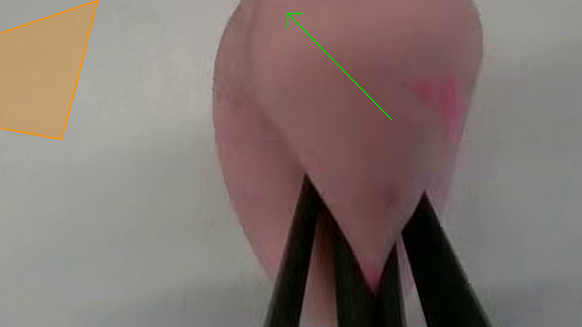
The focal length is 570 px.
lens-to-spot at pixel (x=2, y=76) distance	15 centimeters
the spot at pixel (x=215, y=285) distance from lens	15 centimeters
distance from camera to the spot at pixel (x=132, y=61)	15 centimeters
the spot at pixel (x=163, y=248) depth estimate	15 centimeters
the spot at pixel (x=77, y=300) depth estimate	16 centimeters
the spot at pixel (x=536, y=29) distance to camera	15 centimeters
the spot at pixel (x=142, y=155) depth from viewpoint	15 centimeters
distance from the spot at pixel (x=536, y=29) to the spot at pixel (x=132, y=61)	11 centimeters
